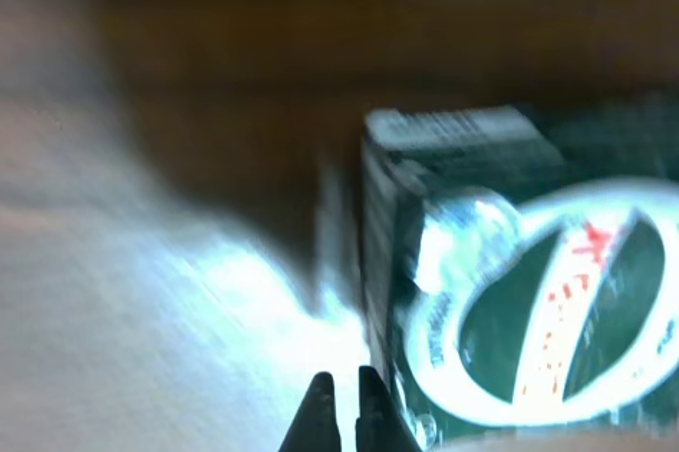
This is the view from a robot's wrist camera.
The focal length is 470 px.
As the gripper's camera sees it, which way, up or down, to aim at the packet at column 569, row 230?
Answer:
Up.
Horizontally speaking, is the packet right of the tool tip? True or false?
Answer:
True.
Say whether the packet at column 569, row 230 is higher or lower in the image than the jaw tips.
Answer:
Higher.
